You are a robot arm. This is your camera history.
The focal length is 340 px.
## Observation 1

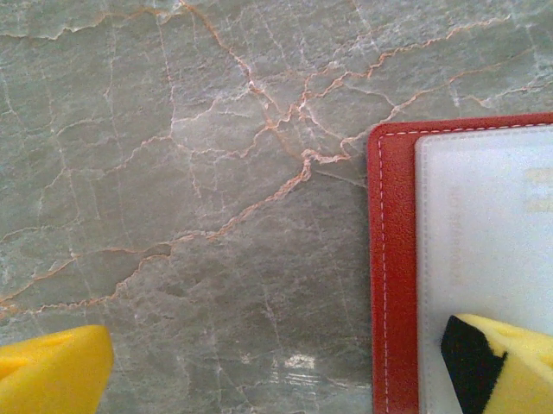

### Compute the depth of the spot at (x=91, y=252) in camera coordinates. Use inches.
4.7

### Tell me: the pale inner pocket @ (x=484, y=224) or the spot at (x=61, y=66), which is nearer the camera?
pale inner pocket @ (x=484, y=224)

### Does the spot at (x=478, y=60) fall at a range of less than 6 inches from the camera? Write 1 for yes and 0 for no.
1

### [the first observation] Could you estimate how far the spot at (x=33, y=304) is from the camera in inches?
4.9

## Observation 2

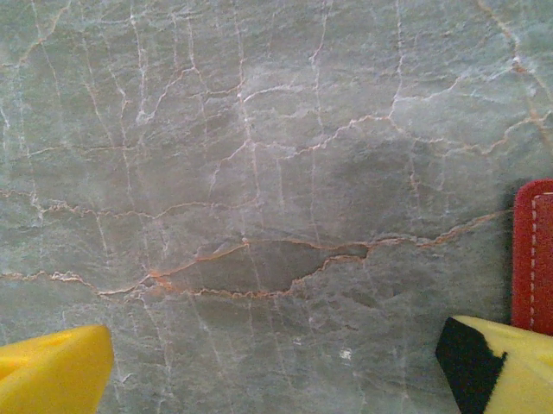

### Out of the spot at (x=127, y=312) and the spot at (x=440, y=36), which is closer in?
spot at (x=440, y=36)

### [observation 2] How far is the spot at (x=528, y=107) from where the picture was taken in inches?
3.3

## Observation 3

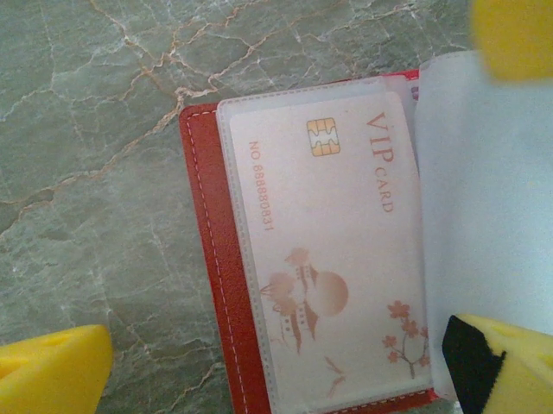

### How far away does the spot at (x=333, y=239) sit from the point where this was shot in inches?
4.3

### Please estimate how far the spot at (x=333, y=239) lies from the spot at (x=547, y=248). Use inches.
2.5

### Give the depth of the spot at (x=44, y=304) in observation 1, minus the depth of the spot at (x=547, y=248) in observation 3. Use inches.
0.9

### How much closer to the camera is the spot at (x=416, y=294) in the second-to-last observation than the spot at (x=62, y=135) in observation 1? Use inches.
1.0

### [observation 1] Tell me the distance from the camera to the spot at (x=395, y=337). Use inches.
4.1

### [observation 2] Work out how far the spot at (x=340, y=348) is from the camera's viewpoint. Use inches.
4.0

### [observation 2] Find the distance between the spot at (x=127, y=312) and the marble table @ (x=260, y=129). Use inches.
3.2

